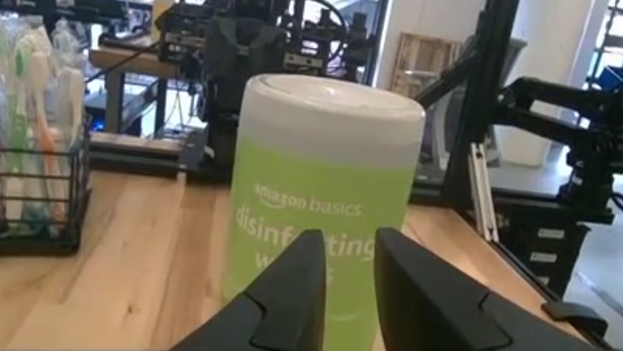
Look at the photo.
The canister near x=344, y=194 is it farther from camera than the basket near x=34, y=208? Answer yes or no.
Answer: no
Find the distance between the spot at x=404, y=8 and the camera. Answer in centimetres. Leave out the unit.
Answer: 438.5
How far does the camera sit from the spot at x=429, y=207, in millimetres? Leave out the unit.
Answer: 777
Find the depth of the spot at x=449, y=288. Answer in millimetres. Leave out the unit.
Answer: 77
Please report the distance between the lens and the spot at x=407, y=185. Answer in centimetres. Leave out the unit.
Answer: 29.8
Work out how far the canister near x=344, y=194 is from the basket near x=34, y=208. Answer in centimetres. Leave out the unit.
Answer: 33.2
